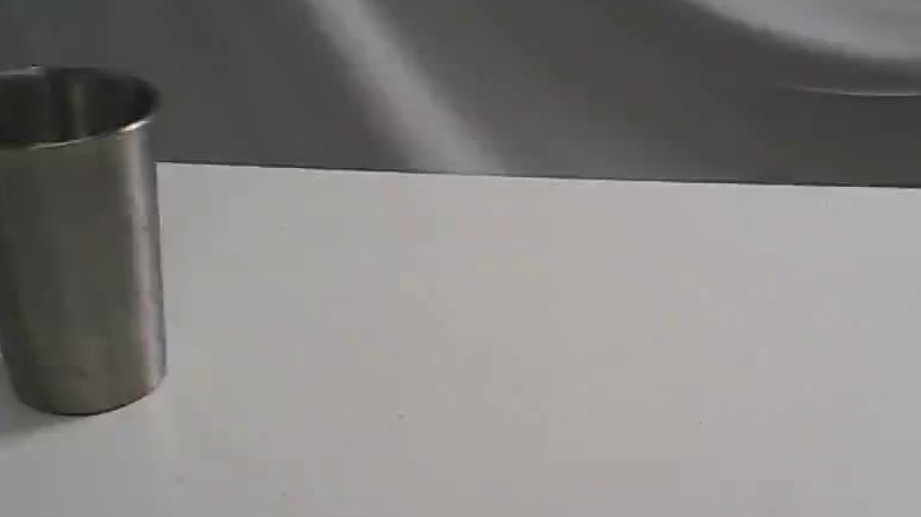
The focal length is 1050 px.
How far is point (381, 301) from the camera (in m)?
0.539
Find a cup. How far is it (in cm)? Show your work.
Location: (57, 235)
Edges: (29, 68), (39, 410)
Apparent span = √((39 − 29)² + (410 − 68)²) = 342 px
True span ≈ 13.9 cm
Distance from the camera = focal length × true span ÷ apparent span = 1050 × 13.9 ÷ 342 = 42.7 cm
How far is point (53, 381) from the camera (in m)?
0.424
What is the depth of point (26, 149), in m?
0.379
